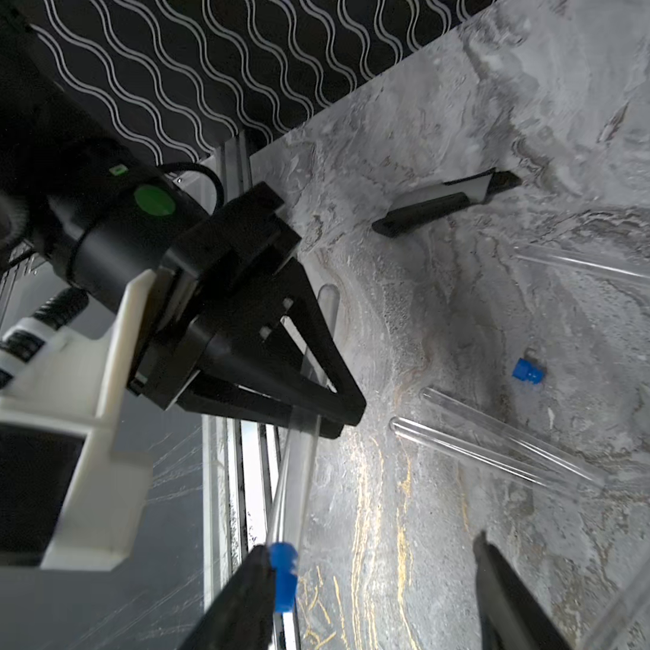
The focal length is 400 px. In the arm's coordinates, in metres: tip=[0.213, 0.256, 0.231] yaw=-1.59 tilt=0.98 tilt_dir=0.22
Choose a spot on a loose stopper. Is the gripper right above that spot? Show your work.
Loose stopper: pixel (528, 370)
Going straight down, the gripper lands at: (486, 567)
Gap right in the image ≈ 0.049 m
Gap up in the image ≈ 0.128 m
Image right, in the arm's axes = (cos(yaw), sin(yaw)) = (cos(-1.59), sin(-1.59)) = (-0.019, -1.000)
Image up, in the arm's axes = (-sin(yaw), cos(yaw)) = (1.000, -0.019)
Move = gap right · image right + gap up · image up = 0.049 · (-0.019, -1.000) + 0.128 · (1.000, -0.019) = (0.127, -0.051) m
Target = tip + move = (0.213, 0.256) + (0.127, -0.051) = (0.340, 0.205) m
Length of the move = √(0.127² + (-0.051)²) = 0.137 m
Lined up (within 0.02 m)? 0.137 ≥ 0.02, so no
